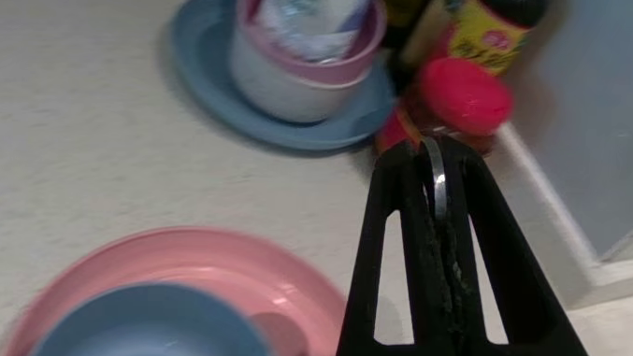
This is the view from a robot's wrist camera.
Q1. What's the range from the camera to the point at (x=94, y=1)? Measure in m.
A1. 0.549

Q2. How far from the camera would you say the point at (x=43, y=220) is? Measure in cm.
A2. 39.5

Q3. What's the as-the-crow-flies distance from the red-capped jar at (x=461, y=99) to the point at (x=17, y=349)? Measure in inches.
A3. 12.7

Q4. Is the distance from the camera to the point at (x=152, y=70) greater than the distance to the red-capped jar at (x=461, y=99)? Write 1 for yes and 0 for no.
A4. 1

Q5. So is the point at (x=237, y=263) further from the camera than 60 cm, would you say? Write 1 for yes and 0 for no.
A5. 0

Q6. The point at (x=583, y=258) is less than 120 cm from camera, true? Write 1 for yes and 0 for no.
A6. 1

